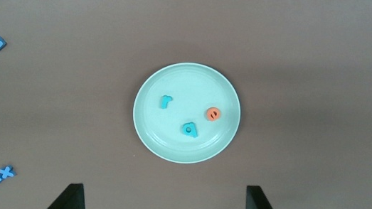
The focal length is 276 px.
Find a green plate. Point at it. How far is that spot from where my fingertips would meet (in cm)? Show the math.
Where the fingertips would meet: pixel (167, 191), depth ≈ 16.4 cm
Green plate: pixel (191, 82), depth ≈ 51.3 cm
Ahead = object depth - fingertip depth = 51.3 - 16.4 = 34.9 cm
Right of the fingertips ≈ 2.1 cm
Down from the fingertips ≈ -7.7 cm
Distance = √(ahead² + right² + down²) = √(34.9² + 2.1² + (-7.7)²) = 35.8 cm
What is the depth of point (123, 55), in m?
0.50
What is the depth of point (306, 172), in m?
0.57
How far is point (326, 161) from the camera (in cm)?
56.6
